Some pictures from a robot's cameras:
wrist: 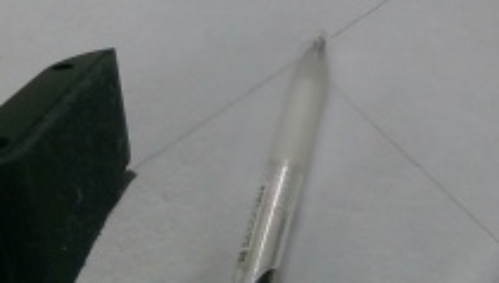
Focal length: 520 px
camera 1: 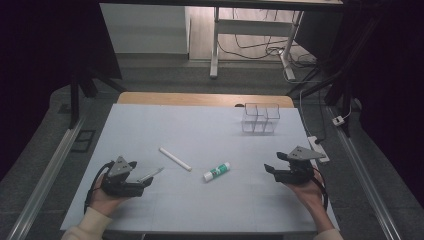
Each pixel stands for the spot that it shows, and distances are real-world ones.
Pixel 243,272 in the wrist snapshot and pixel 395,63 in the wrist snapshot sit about nine centimetres from each other.
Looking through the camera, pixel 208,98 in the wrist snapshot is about seventeen centimetres away.
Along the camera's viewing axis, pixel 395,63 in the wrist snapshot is seventeen centimetres out.
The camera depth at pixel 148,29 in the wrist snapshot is nineteen centimetres.
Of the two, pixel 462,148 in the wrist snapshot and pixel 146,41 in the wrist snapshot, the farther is pixel 146,41 in the wrist snapshot.
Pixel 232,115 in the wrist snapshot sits seventeen centimetres from the camera.
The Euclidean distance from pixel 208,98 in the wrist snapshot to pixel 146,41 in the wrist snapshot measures three centimetres.
